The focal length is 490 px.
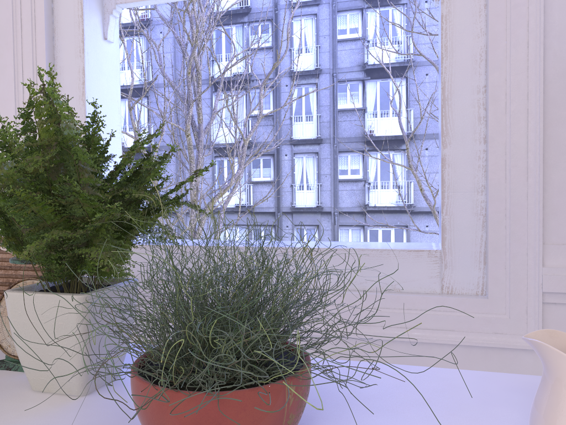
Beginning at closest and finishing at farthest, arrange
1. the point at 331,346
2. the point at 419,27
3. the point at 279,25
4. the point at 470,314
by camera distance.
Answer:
1. the point at 470,314
2. the point at 331,346
3. the point at 419,27
4. the point at 279,25

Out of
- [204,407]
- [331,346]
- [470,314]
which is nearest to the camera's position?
[204,407]

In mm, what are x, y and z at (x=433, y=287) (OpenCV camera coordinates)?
(373, 186, 1220)

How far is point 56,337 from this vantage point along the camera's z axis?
2.57 ft

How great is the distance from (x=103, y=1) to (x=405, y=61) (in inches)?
132

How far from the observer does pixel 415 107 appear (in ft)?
14.4

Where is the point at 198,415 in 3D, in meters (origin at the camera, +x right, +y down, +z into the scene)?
(-0.09, 0.22, 0.54)

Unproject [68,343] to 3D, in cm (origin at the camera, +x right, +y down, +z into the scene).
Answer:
(-34, 21, 78)

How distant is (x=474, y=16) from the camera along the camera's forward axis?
1172mm

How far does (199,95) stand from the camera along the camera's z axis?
115 inches

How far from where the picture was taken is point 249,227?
4861mm

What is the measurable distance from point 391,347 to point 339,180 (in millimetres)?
3452

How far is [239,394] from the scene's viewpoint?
0.54 m

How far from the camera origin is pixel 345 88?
455cm

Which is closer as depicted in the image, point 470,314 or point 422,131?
point 470,314

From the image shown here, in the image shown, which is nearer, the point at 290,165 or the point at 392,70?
the point at 392,70

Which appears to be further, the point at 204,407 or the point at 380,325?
the point at 380,325

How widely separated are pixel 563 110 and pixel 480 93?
0.18m

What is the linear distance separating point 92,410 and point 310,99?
4.17m

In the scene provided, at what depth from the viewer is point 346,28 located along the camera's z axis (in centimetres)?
453

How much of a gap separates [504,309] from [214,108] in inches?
110

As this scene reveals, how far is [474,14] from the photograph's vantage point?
46.1 inches

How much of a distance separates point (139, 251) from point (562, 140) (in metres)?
1.14
